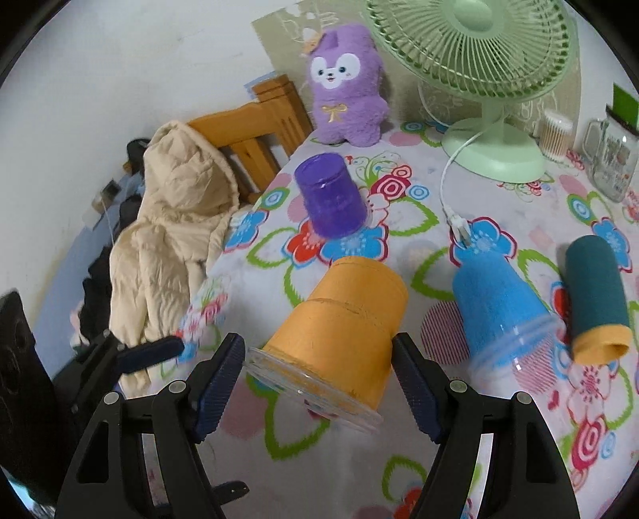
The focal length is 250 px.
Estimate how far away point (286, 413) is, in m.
0.186
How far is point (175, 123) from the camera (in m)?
0.499
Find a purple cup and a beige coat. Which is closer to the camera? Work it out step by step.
Purple cup: pixel (334, 202), depth ≈ 23.3 cm
Beige coat: pixel (160, 256), depth ≈ 42.5 cm
Depths: 23.3 < 42.5
Answer: purple cup
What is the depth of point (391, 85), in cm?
33.4
